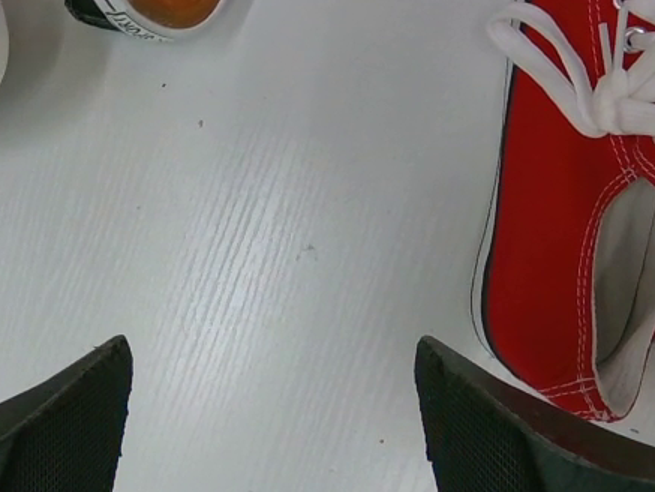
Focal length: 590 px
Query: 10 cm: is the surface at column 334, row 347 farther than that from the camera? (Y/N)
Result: Y
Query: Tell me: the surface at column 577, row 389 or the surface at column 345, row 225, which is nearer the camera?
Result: Should be the surface at column 577, row 389.
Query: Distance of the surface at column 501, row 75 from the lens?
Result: I'd say 26.6 cm.
